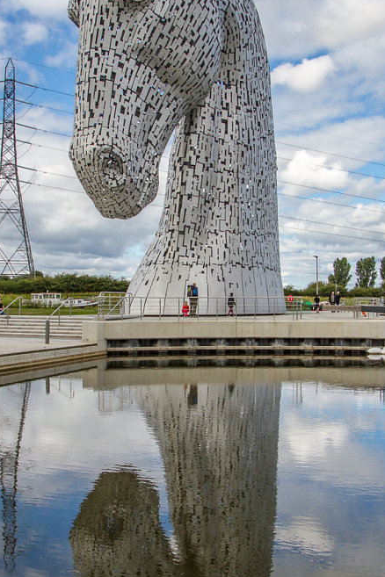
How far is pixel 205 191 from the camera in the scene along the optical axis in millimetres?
21069

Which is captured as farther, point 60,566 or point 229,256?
point 229,256

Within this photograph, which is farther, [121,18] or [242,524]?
[121,18]

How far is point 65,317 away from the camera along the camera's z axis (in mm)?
23748

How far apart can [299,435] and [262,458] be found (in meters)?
1.43

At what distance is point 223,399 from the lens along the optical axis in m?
11.3

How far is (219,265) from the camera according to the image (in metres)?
21.2

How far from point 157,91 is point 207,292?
6.51 m

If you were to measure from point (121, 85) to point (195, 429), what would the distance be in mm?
11582

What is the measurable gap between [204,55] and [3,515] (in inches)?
632

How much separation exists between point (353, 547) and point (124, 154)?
14.0m

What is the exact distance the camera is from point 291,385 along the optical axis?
1327 cm

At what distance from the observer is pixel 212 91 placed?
2107 cm

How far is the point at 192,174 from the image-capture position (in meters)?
20.9

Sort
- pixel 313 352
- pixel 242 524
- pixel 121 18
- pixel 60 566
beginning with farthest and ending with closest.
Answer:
pixel 313 352
pixel 121 18
pixel 242 524
pixel 60 566

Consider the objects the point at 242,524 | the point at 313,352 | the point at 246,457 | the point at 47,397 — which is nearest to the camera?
the point at 242,524

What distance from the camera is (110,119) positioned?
1715 cm

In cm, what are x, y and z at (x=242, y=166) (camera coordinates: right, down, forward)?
(168, -413, 2180)

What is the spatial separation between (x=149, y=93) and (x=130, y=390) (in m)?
9.21

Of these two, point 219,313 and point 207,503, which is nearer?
point 207,503

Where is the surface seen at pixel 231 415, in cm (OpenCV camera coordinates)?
(60, 194, 972)

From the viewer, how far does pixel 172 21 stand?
17.7m

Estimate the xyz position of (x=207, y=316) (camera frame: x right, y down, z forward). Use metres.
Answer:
(0.47, 0.92, 20.88)
